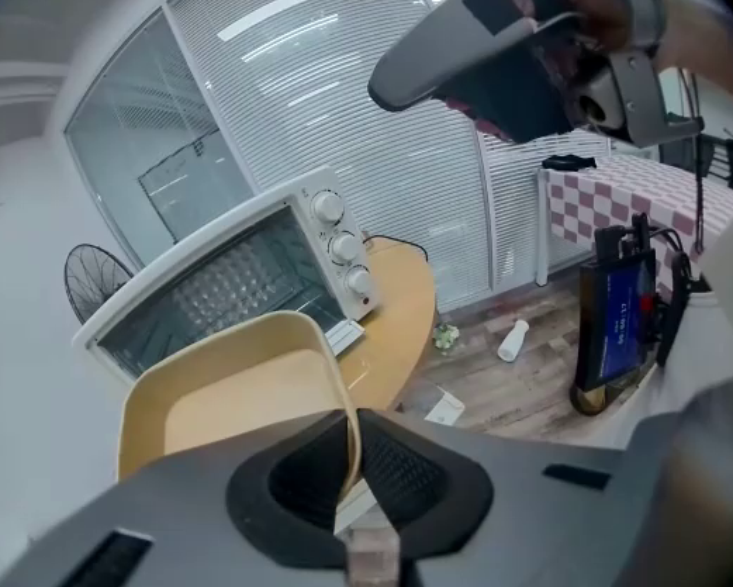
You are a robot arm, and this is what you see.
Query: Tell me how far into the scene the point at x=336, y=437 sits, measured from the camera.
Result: 8.8 cm
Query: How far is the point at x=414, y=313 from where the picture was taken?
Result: 38.1 cm
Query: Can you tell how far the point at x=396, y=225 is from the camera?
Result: 106.8 cm
